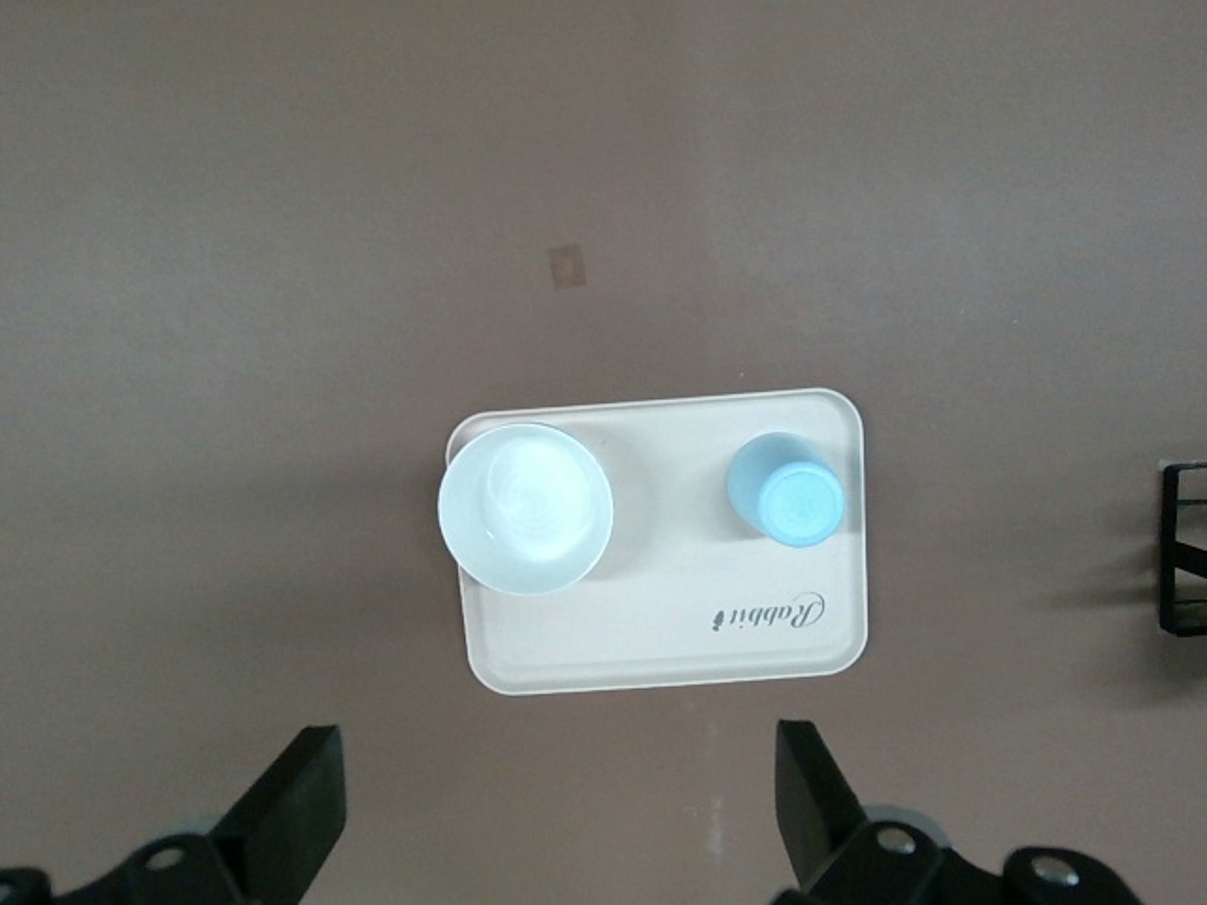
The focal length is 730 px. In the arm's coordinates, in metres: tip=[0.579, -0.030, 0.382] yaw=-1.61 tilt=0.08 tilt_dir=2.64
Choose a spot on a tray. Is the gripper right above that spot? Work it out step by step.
Tray: pixel (693, 602)
Going straight down, the gripper lands at: (613, 462)
Gap right in the image ≈ 0.059 m
Gap up in the image ≈ -0.109 m
Image right, in the arm's axes = (cos(yaw), sin(yaw)) = (cos(-1.61), sin(-1.61)) = (-0.039, -0.999)
Image up, in the arm's axes = (-sin(yaw), cos(yaw)) = (0.999, -0.039)
Move = gap right * image right + gap up * image up = 0.059 * (-0.039, -0.999) + (-0.109) * (0.999, -0.039) = (-0.111, -0.055) m
Target = tip + move = (0.579, -0.030) + (-0.111, -0.055) = (0.468, -0.085) m
Length of the move = sqrt((-0.111)^2 + (-0.055)^2) = 0.124 m
Lined up (within 0.02 m)? 0.124 >= 0.02, so no
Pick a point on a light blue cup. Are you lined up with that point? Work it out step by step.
Light blue cup: pixel (785, 494)
Going straight down, the gripper lands at: (613, 462)
Gap right in the image ≈ 0.107 m
Gap up in the image ≈ -0.005 m
Image right, in the arm's axes = (cos(yaw), sin(yaw)) = (cos(-1.61), sin(-1.61)) = (-0.039, -0.999)
Image up, in the arm's axes = (-sin(yaw), cos(yaw)) = (0.999, -0.039)
Move = gap right * image right + gap up * image up = 0.107 * (-0.039, -0.999) + (-0.005) * (0.999, -0.039) = (-0.009, -0.107) m
Target = tip + move = (0.579, -0.030) + (-0.009, -0.107) = (0.570, -0.137) m
Length of the move = sqrt((-0.009)^2 + (-0.107)^2) = 0.107 m
Lined up (within 0.02 m)? 0.107 >= 0.02, so no
